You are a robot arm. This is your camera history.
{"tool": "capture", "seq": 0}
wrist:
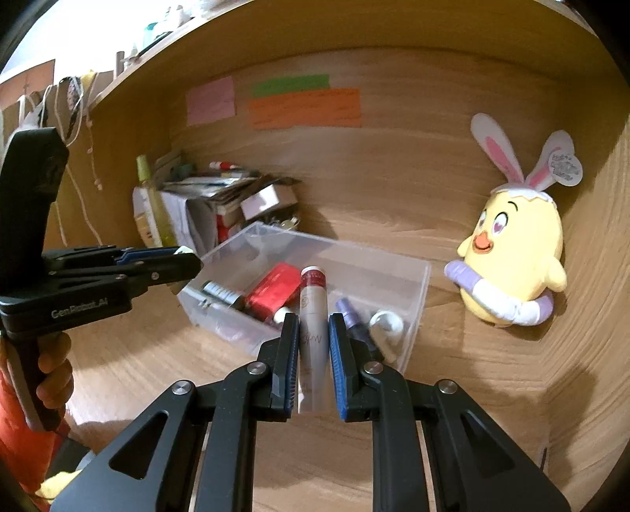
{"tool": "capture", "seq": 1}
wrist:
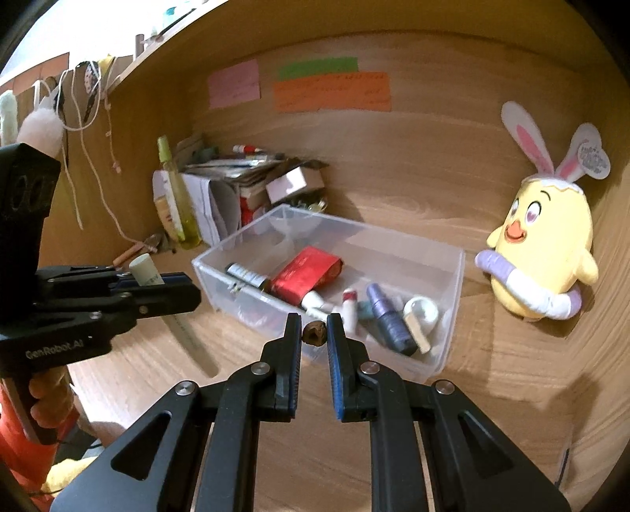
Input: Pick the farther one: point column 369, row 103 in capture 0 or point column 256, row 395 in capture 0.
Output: Of point column 369, row 103 in capture 0 and point column 256, row 395 in capture 0, the one sitting further away is point column 369, row 103 in capture 0.
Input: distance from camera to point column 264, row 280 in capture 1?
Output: From where the picture was taken, point column 264, row 280 in capture 1 is about 10.4 in away.
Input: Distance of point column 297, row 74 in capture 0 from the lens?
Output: The estimated depth of point column 297, row 74 in capture 0 from the camera is 12.3 in.
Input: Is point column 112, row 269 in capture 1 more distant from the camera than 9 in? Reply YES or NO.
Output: NO
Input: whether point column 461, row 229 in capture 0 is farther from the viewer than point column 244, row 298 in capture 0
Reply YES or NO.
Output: YES
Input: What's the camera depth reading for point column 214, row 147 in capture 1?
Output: The photo places point column 214, row 147 in capture 1 at a depth of 19.3 in.
